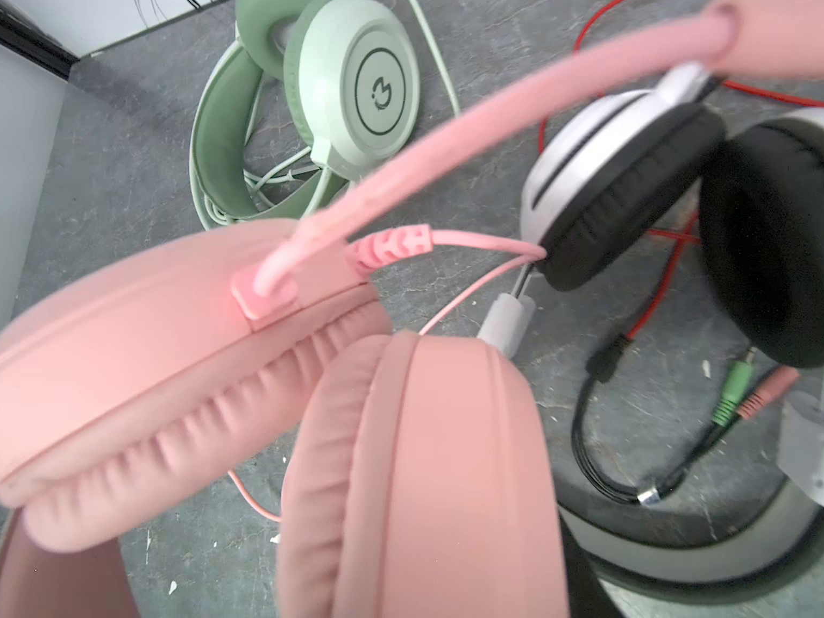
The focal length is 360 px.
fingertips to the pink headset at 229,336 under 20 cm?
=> yes
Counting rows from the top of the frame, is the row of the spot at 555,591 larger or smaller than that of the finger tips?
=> larger
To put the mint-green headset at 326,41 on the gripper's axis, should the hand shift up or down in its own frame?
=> up
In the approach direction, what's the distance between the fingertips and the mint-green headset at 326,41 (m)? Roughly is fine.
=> 0.20
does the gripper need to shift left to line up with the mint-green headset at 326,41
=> yes
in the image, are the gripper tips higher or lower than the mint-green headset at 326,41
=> lower
